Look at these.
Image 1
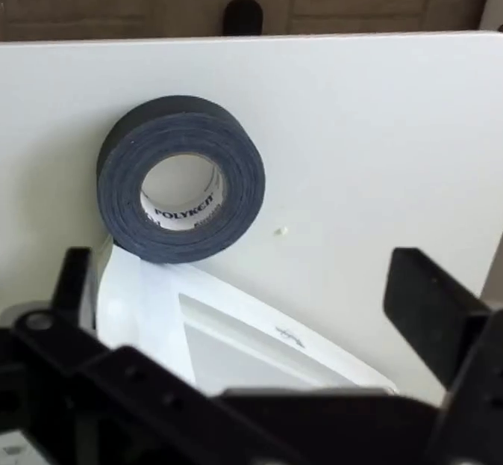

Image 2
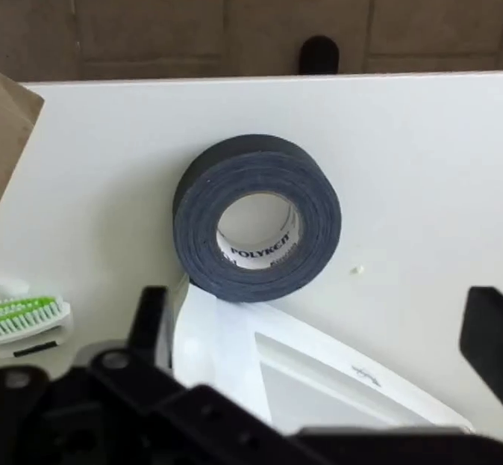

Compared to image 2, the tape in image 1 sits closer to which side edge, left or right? left
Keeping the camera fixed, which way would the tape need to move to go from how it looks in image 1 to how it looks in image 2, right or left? right
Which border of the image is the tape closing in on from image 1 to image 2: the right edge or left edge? right edge
